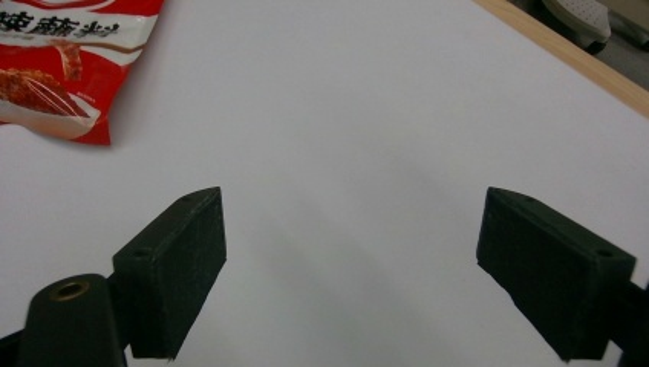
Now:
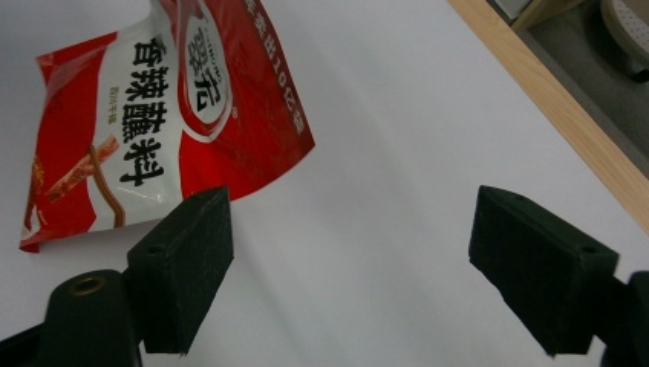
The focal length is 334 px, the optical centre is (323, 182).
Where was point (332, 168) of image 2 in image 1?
[321, 103]
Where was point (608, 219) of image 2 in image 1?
[619, 121]
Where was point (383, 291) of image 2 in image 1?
[404, 216]
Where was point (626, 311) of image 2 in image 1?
on the gripper
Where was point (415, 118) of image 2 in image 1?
[398, 51]
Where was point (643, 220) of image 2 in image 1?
out of view
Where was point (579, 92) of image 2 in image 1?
hidden
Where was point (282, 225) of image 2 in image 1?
[276, 163]
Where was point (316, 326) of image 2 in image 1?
[335, 262]
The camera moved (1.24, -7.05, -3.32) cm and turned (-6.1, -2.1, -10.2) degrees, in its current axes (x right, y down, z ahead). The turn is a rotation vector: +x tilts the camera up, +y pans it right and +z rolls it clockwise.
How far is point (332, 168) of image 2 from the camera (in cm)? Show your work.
Match in image 1: (321, 103)
Lens distortion: small
Corrected for the turn = (321, 103) rotated by (6.1, 2.1, 10.2) degrees = (351, 66)
Parallax in y = 66 − 168 = -102 px
Pixels from centre = 66 − 182 = -116 px
Depth = (focal length × move down − pixels from centre × move ahead) ÷ parallax = (334 × (-7.05) − (-116) × (-3.32)) ÷ (-102) = (-2354.7 − 385.12) ÷ (-102) = -2739.82 ÷ (-102) = 26.9 cm
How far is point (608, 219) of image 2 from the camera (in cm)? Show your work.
Match in image 1: (619, 121)
Lens distortion: small
Corrected for the turn = (619, 121) rotated by (6.1, 2.1, 10.2) degrees = (657, 139)
Parallax in y = 139 − 219 = -80 px
Pixels from centre = 139 − 182 = -43 px
Depth = (focal length × move down − pixels from centre × move ahead) ÷ parallax = (334 × (-7.05) − (-43) × (-3.32)) ÷ (-80) = (-2354.7 − 142.76) ÷ (-80) = -2497.46 ÷ (-80) = 31.2 cm
